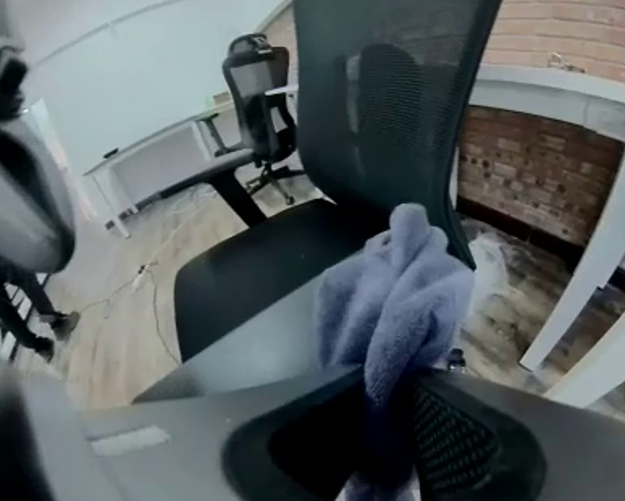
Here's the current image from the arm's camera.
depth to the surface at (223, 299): 47.0 centimetres.
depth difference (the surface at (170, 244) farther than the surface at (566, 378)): 169.8 centimetres.
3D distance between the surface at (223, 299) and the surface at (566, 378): 62.5 centimetres.
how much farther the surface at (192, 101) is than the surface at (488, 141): 190.0 centimetres.
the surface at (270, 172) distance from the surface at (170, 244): 95.7 centimetres.
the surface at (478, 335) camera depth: 64.5 centimetres.
